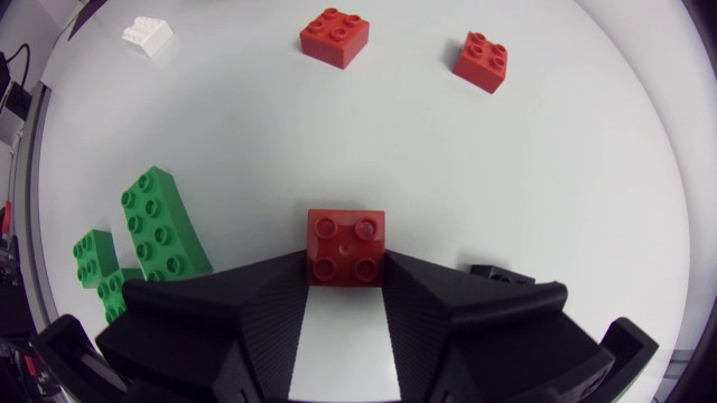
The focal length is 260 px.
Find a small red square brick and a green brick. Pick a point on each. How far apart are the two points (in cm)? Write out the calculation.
Small red square brick: at (344, 231), depth: about 10.5 cm
Green brick: at (168, 246), depth: about 9.7 cm
Difference across the image: about 8.4 cm
Depth difference = 10.5 - 9.7 = 0.8 cm
Distance = sqrt(difference across the image^2 + depth difference^2) = sqrt(8.4^2 + 0.8^2) = 8.4 cm
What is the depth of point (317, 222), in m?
0.103
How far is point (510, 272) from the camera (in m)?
0.102
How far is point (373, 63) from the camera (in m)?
0.146
